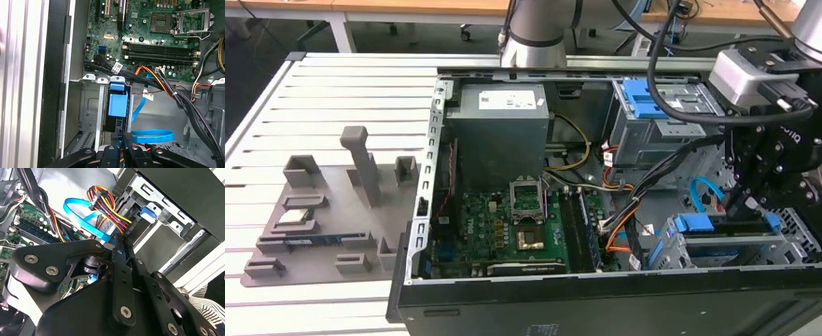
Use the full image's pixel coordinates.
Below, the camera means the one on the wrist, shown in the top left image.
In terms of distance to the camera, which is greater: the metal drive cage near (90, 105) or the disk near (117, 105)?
metal drive cage
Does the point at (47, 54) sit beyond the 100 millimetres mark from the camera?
yes
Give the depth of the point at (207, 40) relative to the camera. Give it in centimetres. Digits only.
30.3
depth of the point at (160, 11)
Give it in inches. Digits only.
11.7
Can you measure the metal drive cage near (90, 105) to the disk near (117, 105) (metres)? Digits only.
0.168
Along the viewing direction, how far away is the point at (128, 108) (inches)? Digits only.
7.0
